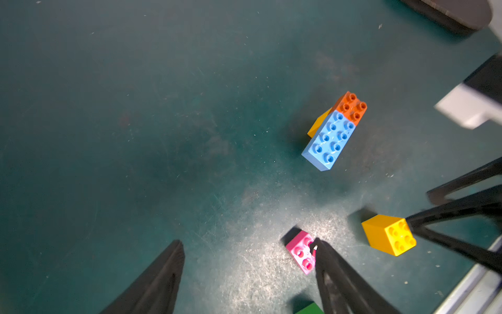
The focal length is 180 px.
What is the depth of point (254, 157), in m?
0.240
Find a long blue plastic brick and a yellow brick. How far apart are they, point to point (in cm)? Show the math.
Long blue plastic brick: pixel (326, 144), depth ≈ 19.6 cm
Yellow brick: pixel (389, 236), depth ≈ 20.9 cm
Offset in the image plane ≈ 13.0 cm
Depth offset = 20.9 - 19.6 = 1.3 cm
Total distance = √(offset in the image plane² + depth offset²) = √(13.0² + 1.3²) = 13.1 cm
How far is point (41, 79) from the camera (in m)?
0.221
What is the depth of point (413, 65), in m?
0.318
